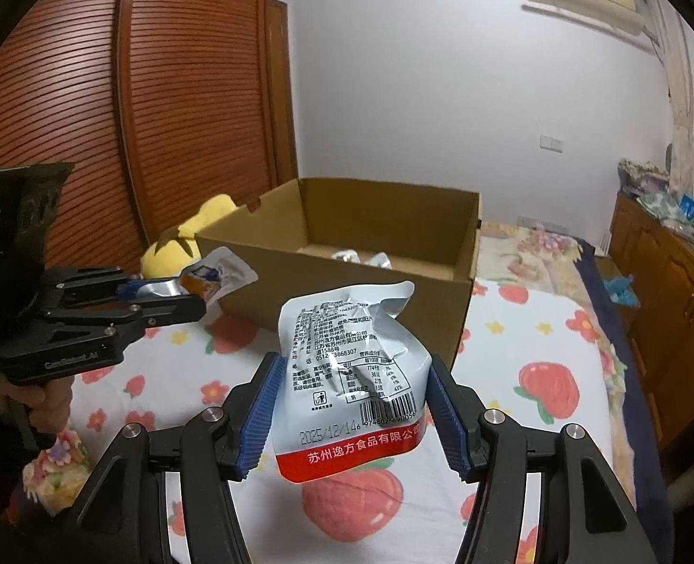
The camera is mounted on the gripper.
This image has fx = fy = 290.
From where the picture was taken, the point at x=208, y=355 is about 12.2 inches away.
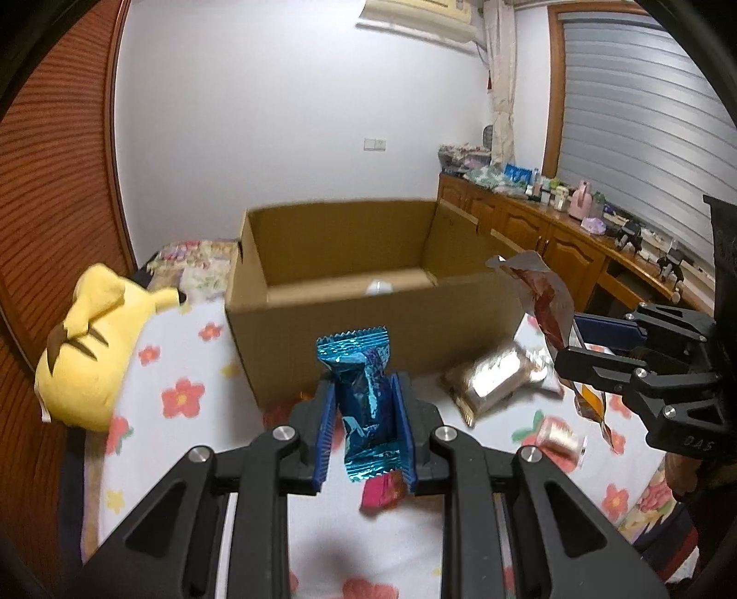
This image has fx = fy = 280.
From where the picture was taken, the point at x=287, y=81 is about 54.6 inches away.
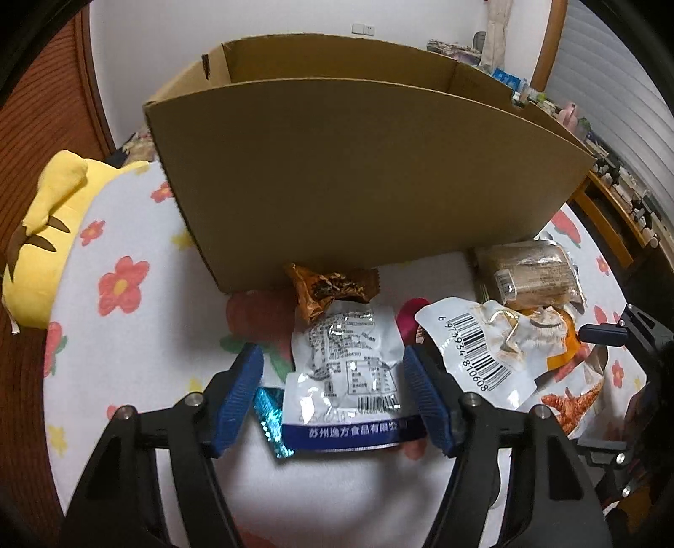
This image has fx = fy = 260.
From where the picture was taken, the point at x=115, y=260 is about 6.1 inches away.
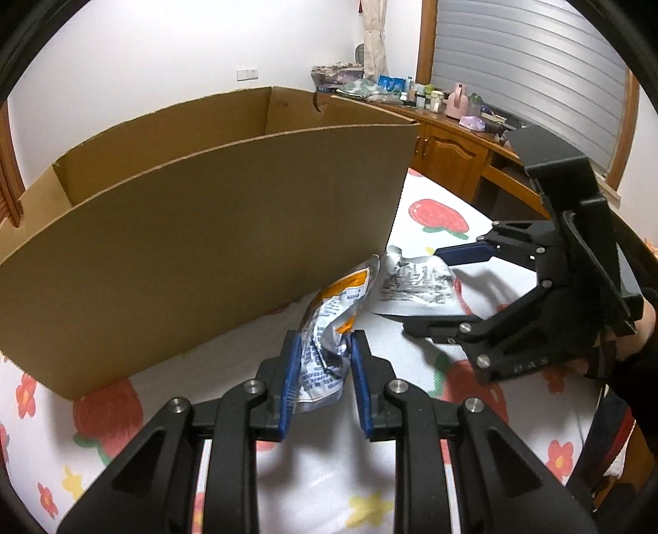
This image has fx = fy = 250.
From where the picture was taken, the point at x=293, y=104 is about 8.7 inches away.
